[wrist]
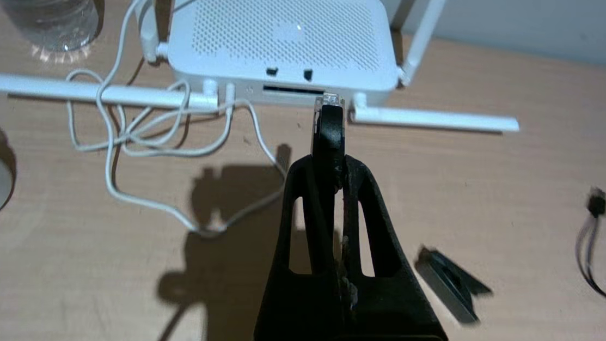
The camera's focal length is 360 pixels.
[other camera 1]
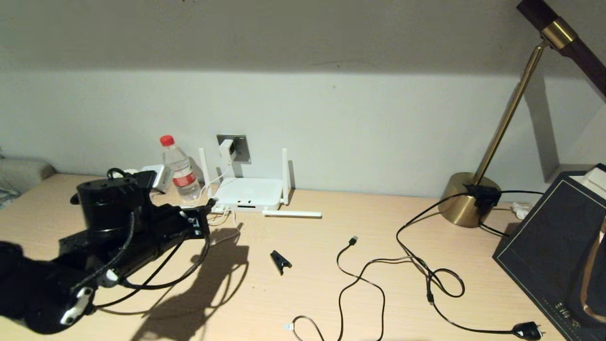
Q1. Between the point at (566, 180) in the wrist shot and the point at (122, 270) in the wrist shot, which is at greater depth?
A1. the point at (566, 180) in the wrist shot

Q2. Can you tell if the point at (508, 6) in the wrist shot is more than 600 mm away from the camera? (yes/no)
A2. no

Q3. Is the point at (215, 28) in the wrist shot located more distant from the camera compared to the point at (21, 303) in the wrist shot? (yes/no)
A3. yes

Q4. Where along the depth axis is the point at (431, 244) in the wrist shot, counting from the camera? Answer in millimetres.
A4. approximately 298 mm

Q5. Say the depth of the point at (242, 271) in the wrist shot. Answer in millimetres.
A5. approximately 264 mm

